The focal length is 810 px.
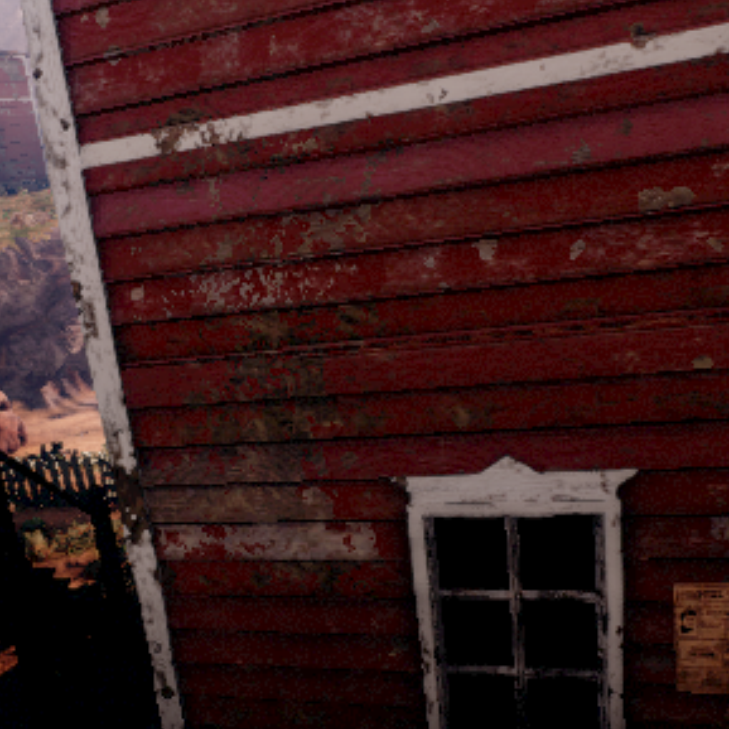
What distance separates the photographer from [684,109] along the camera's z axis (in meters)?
3.41

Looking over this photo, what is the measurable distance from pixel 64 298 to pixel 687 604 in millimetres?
25039

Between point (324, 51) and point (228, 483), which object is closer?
point (324, 51)

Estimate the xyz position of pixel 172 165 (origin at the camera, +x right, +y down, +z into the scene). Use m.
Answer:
(-0.91, -0.91, 3.79)

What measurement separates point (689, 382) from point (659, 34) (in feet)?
4.45

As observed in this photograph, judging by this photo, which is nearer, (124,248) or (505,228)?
(505,228)

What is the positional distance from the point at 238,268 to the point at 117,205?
67 cm

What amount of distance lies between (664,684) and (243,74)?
3.41 metres

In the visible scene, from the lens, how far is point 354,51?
356 centimetres

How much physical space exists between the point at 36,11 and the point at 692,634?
13.6 ft

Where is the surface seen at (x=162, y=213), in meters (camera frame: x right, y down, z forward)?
(-0.98, -0.70, 3.85)

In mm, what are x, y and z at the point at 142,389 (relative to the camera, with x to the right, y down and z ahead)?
(-1156, 139, 4044)

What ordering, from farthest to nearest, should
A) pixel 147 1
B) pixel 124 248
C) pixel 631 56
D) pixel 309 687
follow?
1. pixel 309 687
2. pixel 124 248
3. pixel 147 1
4. pixel 631 56

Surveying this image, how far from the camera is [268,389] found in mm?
3922

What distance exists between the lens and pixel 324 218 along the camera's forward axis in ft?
12.2

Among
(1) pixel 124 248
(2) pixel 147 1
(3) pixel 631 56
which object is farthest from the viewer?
(1) pixel 124 248

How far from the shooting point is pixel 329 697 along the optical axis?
13.8ft

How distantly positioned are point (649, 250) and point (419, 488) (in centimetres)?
140

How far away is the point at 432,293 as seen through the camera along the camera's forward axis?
12.1 ft

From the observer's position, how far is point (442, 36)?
3486mm

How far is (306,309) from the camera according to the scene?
3825 millimetres

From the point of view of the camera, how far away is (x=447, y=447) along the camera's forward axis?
3.83 m

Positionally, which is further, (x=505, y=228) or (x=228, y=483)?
(x=228, y=483)
